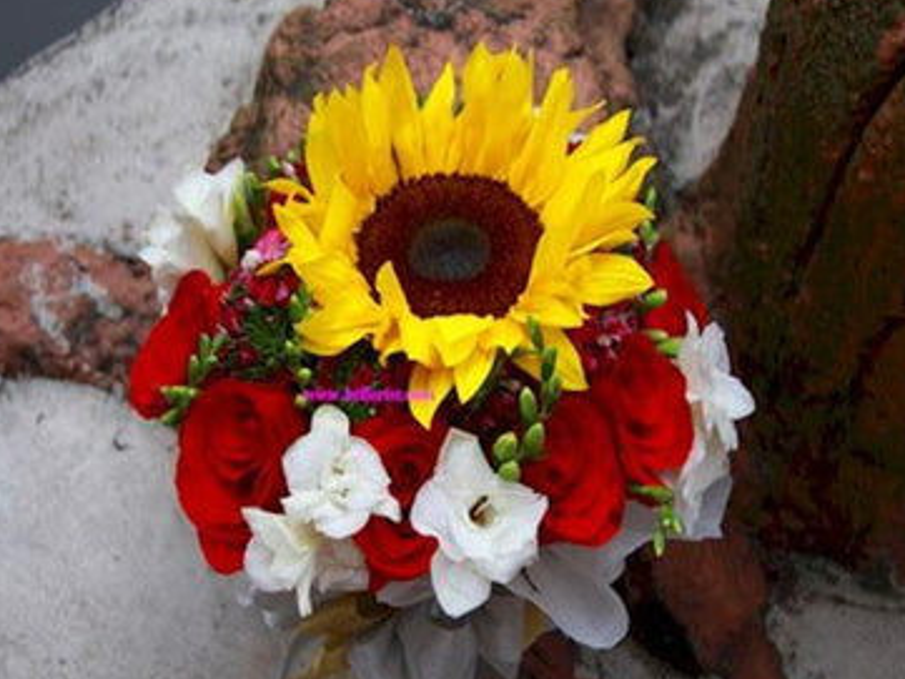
Estimate, in the real 3D scene, the distance from the bridal bouquet at (432, 414) to the yellow sunflower at (462, 221). (in cm) Answer in JSON. -> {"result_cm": 7.2}
Can I get the width of the yellow sunflower at (462, 221) in cm? Answer in JSON. -> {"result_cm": 11.9}
Checking: how far is the bridal bouquet at (432, 414) from my camera right now in cm? Answer in JSON. -> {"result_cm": 65.8}
How far is the yellow sunflower at (462, 221) from where the picture was taken in cm? Answer in JSON. -> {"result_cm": 68.9}
